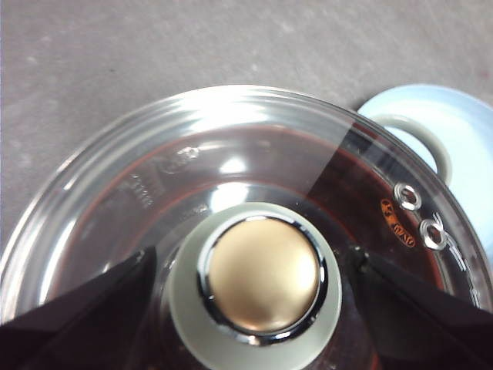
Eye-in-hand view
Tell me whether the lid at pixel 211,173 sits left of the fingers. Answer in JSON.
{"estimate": true}

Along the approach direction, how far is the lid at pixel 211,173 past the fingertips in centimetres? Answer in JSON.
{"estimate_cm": 11.3}

